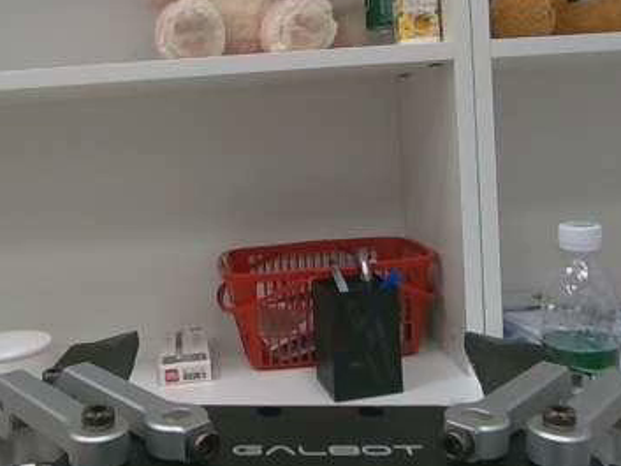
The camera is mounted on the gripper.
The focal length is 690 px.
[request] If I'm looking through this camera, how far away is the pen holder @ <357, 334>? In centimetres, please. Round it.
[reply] 69 cm.
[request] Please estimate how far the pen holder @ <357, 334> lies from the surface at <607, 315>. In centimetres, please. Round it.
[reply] Roughly 23 cm.
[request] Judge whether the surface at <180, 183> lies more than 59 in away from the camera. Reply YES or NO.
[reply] NO
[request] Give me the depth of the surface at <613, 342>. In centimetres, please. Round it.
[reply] Looks like 56 cm.
